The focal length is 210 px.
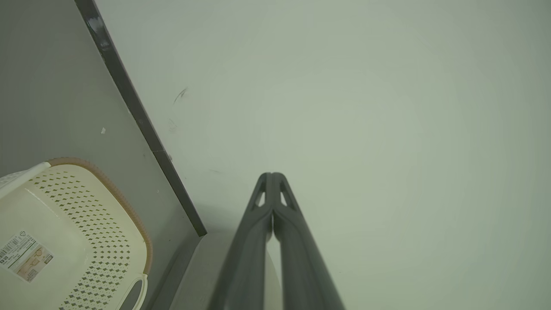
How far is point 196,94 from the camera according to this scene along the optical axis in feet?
1.817

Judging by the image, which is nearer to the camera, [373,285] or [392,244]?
[392,244]

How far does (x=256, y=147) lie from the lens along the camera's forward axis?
616 mm

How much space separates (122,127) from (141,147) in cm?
8.3

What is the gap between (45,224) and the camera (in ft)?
1.187

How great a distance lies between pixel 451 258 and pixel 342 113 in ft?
2.359

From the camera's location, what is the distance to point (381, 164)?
1.933ft

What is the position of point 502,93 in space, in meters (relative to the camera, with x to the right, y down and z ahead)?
(0.517, -0.128, 0.439)

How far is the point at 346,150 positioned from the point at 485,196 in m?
0.447

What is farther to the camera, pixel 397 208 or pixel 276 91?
pixel 397 208

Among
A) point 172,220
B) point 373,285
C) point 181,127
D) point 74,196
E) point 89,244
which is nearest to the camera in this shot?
point 74,196

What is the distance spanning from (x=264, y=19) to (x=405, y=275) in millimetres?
1040

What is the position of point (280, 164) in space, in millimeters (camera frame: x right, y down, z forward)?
(20, 46, 638)

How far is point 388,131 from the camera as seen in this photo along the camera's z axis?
53.7cm

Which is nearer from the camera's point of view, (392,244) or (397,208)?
(397,208)

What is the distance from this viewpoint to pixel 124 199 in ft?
1.275

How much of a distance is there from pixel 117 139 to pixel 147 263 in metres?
0.328

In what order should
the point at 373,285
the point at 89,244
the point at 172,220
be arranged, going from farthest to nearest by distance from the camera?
the point at 373,285 > the point at 172,220 > the point at 89,244

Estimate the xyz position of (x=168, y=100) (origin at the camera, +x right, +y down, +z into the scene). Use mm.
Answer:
(-289, -135, 571)

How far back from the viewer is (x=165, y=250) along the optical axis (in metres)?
0.680

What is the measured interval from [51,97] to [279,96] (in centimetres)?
48.6

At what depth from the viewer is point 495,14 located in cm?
37.0

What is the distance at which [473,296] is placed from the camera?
2.762 ft
